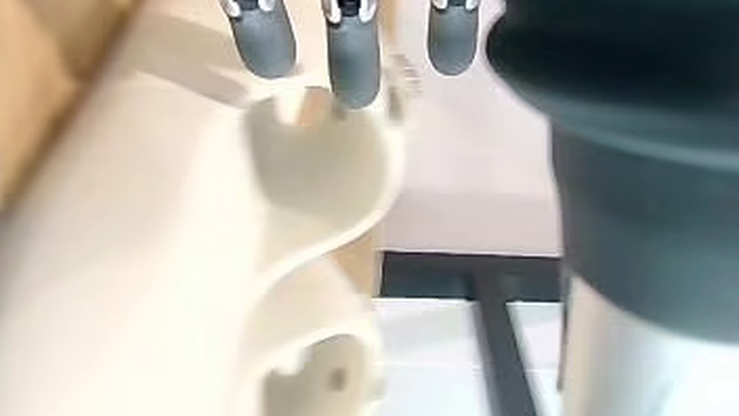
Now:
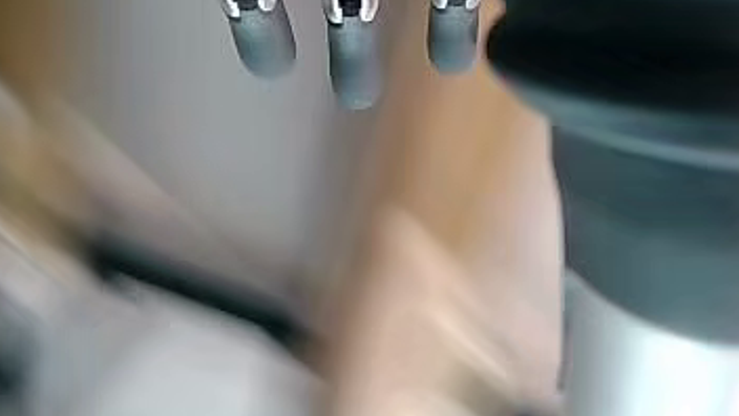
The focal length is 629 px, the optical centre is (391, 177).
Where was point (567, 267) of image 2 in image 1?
on the gripper
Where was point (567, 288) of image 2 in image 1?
on the gripper
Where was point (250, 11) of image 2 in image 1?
on the gripper
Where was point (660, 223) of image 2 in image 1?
on the gripper
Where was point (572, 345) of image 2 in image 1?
on the gripper
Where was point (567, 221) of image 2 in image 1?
on the gripper
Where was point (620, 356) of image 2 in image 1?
on the gripper
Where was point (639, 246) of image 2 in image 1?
on the gripper
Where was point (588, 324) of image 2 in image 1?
on the gripper
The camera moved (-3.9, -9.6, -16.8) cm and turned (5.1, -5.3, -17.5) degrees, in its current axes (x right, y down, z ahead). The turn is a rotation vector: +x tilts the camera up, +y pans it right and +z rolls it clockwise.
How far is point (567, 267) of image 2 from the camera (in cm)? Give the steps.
Same point in image 1: it moves with the camera, so can't triangulate
Depth by eye ≈ 7.2 cm
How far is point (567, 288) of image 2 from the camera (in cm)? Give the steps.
Same point in image 1: it moves with the camera, so can't triangulate
Depth by eye ≈ 7.3 cm
